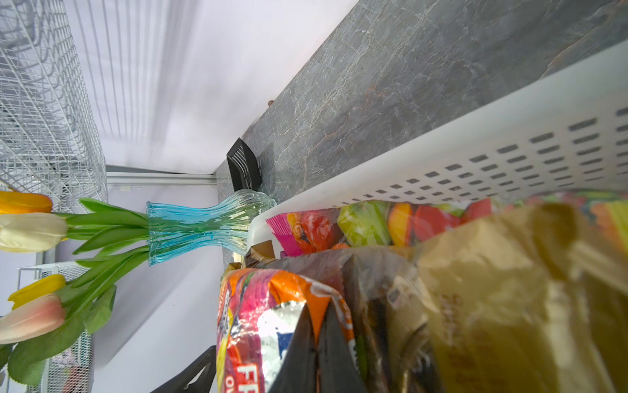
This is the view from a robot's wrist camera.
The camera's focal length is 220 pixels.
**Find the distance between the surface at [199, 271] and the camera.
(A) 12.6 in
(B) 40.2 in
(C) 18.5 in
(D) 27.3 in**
D

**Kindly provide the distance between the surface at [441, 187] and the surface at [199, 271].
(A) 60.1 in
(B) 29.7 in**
B

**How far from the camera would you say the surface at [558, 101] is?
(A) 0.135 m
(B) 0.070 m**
B

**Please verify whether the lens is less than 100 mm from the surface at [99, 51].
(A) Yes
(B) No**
B

